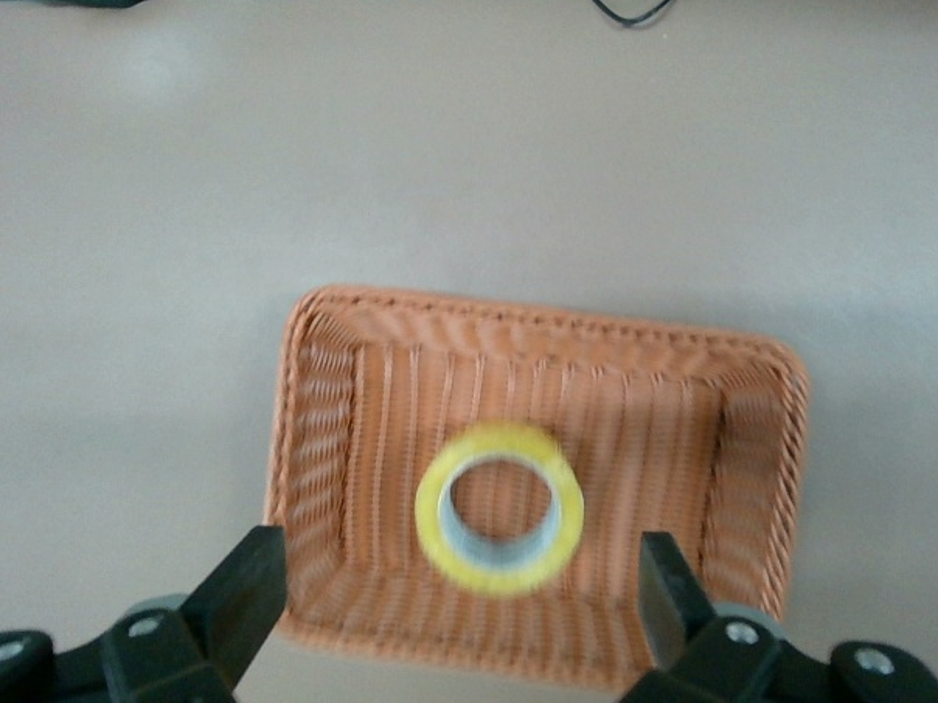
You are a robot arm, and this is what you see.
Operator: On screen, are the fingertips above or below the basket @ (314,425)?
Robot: The fingertips appear below the basket @ (314,425) in the picture.
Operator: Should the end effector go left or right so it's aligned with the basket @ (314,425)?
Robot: Left, judging by the image.
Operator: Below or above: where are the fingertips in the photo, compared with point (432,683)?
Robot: The fingertips appear above point (432,683) in the photo.
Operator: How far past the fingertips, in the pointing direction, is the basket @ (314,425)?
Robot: 25.7 centimetres ahead.
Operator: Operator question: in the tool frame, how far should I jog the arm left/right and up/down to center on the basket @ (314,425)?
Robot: You'd move 12.2 centimetres to the left and 2.3 centimetres down.
